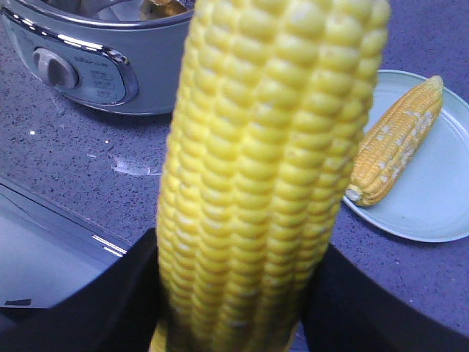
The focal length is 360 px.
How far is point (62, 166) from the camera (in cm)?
36.0
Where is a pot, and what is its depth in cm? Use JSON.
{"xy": [111, 55], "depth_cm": 28.1}
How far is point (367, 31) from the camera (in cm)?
7.1
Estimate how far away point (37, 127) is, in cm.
37.6
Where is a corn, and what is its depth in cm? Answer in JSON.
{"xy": [277, 83], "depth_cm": 7.0}
